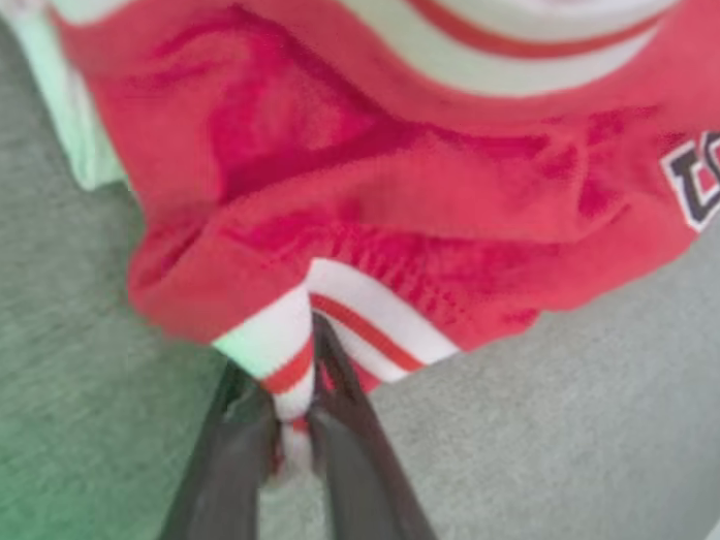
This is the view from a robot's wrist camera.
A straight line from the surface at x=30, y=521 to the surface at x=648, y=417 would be 20.7 centimetres long.
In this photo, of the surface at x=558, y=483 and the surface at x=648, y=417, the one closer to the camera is the surface at x=558, y=483.
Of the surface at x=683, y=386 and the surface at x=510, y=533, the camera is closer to the surface at x=510, y=533.
